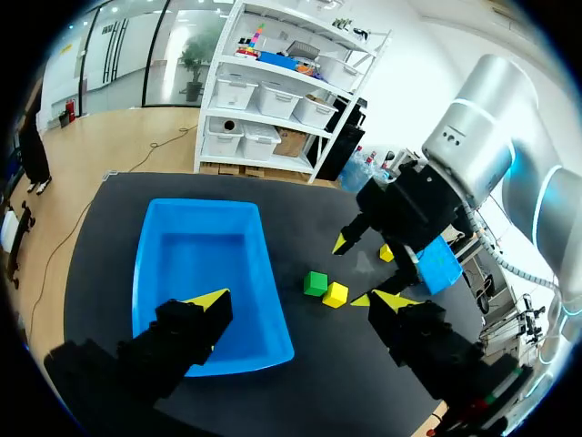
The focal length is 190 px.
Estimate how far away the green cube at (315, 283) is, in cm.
30.9
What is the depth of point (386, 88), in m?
1.716
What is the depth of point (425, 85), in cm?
168.6
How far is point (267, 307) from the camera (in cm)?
21.8
